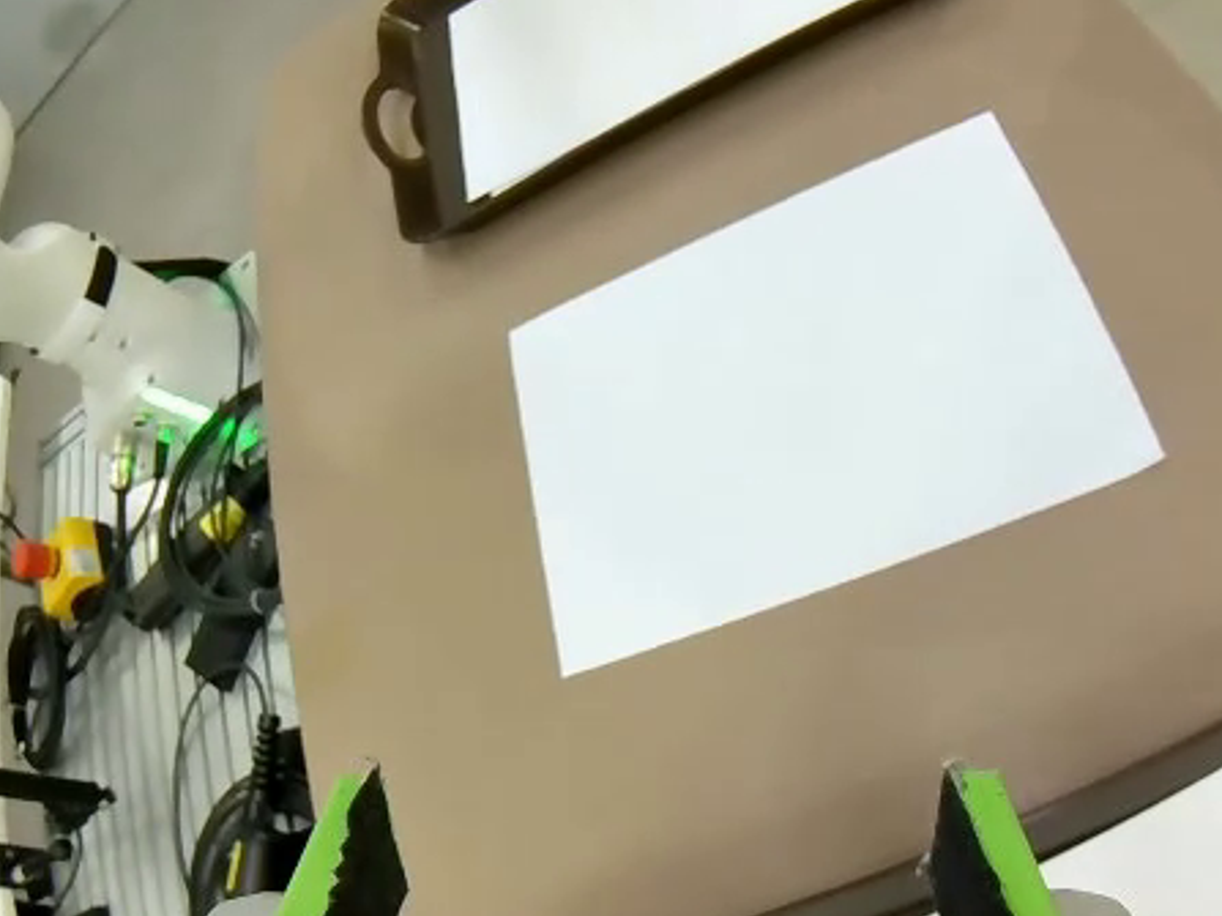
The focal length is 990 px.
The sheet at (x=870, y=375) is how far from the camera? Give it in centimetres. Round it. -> 45cm
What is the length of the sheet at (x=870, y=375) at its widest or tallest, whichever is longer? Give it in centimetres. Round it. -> 29cm
